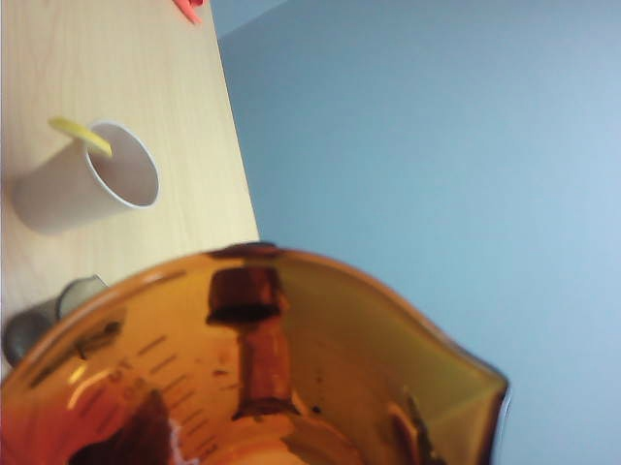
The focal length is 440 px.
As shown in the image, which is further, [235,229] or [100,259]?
[235,229]

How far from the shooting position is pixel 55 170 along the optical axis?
1.090 ft

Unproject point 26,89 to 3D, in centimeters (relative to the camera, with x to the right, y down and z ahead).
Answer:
(-26.7, -13.1, 40.8)

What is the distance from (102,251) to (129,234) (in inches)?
1.82

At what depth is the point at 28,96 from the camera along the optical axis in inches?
16.00

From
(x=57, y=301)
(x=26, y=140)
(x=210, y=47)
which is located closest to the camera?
(x=57, y=301)

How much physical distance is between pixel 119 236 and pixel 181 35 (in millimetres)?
461

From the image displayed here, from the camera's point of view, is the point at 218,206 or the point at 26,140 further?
the point at 218,206

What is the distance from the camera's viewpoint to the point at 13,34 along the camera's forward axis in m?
0.414

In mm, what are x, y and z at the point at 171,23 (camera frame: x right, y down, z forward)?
(-240, -344, 735)

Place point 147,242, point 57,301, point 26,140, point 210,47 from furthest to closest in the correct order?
point 210,47 > point 147,242 > point 26,140 > point 57,301

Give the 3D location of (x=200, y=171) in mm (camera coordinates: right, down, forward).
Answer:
(-171, -88, 654)

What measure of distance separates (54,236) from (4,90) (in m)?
0.136

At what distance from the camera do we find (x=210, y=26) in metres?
0.898

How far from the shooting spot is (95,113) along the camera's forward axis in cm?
48.4

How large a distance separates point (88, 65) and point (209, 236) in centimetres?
24.9

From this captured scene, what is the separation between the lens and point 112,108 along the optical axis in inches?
20.27

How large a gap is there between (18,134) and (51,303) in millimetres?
174

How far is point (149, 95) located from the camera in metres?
0.599

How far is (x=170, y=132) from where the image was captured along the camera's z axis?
61.4 centimetres

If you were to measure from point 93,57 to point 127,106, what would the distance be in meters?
0.063

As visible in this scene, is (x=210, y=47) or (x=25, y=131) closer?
(x=25, y=131)

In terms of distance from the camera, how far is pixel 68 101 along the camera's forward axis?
1.485 feet
